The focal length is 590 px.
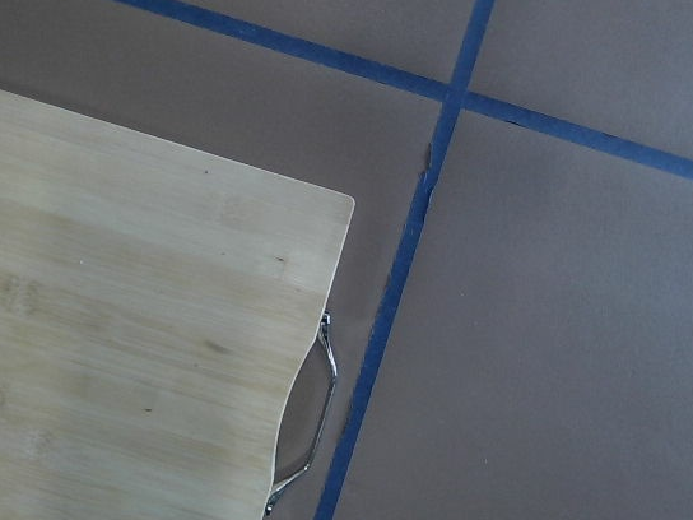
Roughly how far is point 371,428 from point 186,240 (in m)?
0.15

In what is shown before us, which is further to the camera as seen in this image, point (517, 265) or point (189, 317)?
point (517, 265)

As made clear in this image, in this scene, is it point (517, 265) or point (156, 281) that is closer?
point (156, 281)

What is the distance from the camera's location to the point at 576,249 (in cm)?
33.8

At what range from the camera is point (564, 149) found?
33.5 centimetres

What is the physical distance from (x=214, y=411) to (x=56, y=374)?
0.09 meters

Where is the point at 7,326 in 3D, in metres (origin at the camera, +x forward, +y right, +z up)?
(0.309, -0.182, -0.036)

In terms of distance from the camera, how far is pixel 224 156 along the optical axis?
0.33m

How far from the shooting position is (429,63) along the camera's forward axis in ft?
1.08

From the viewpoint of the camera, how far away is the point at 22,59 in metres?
0.32

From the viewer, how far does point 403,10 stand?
0.33 meters

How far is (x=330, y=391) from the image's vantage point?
33.2 centimetres

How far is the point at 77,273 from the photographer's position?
31.1 cm

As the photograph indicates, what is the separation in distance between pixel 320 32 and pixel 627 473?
30.5cm

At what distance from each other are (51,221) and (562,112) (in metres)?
0.29

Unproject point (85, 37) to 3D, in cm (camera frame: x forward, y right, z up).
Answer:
(32.0, -14.3, 12.2)

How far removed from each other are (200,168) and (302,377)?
128 millimetres

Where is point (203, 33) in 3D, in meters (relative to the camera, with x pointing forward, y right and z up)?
(0.323, -0.079, 0.125)

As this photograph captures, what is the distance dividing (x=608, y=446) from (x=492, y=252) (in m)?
0.13

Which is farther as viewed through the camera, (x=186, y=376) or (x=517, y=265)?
(x=517, y=265)

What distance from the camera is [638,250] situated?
340 mm
